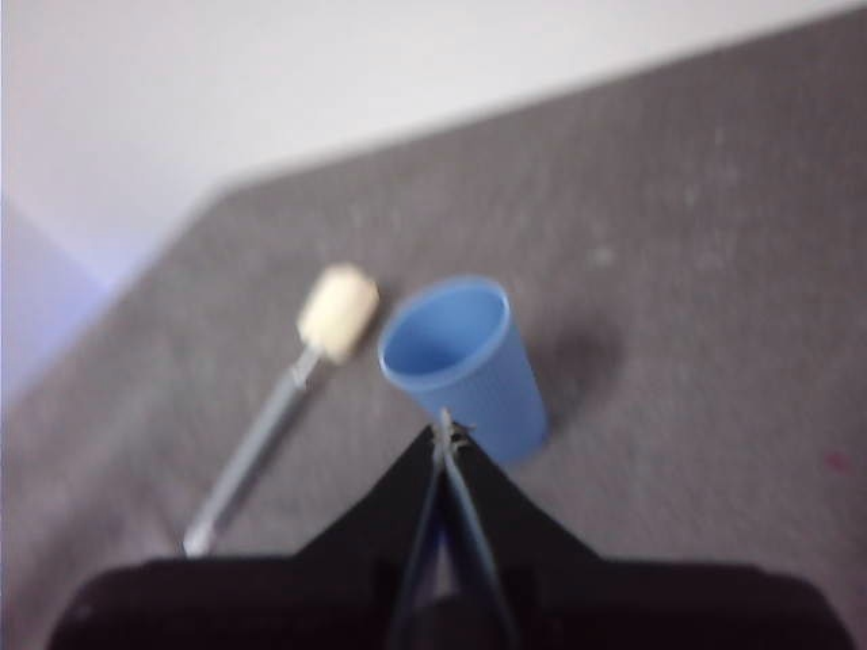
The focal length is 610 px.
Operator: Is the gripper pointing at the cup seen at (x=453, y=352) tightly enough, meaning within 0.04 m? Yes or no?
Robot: No.
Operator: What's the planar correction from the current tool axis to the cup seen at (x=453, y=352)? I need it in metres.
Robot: You'd move 0.007 m to the right and 0.094 m down.
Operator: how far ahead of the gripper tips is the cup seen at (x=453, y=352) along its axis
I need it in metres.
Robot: About 0.257 m, forward only.
